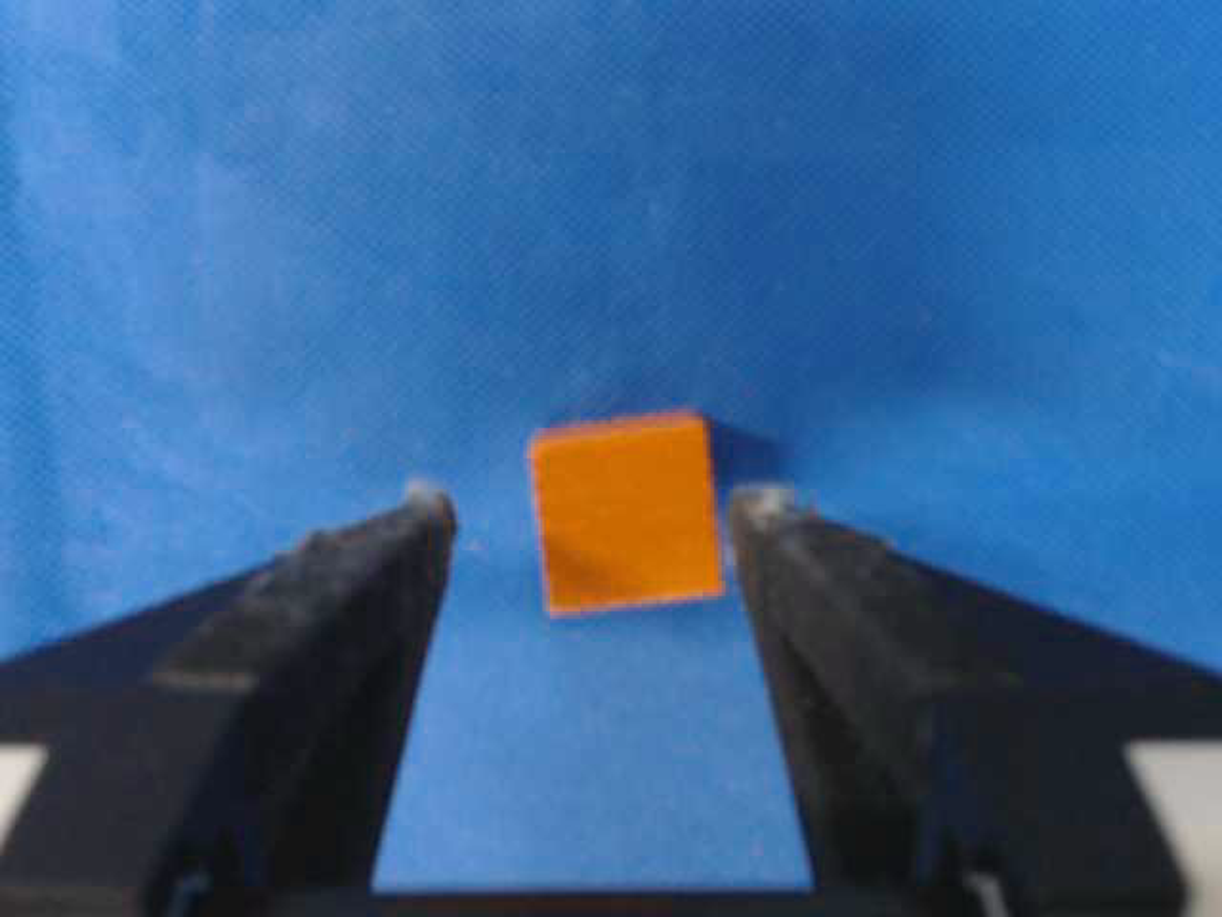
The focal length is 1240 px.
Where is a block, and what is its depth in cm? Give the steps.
Position in the image: (625, 501)
Edges: (539, 524), (715, 502)
Apparent span = sqrt((715 - 539)^2 + (524 - 502)^2) = 177 px
Physical span ≈ 2.5 cm
Distance from the camera = focal length * physical span / apparent span = 1240 * 2.5 / 177 = 17.5 cm
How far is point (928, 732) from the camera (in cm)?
8.8
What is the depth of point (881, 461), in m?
0.202
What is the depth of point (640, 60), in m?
0.196
